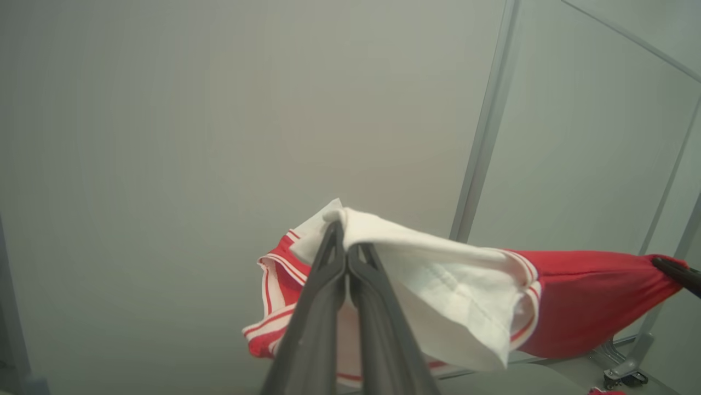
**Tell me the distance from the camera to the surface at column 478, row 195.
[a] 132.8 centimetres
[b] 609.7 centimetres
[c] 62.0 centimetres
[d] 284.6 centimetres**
[c]

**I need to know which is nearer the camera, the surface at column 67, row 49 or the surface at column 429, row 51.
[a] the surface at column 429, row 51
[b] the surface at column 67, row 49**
[b]

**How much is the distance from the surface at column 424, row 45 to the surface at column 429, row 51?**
1.5 centimetres

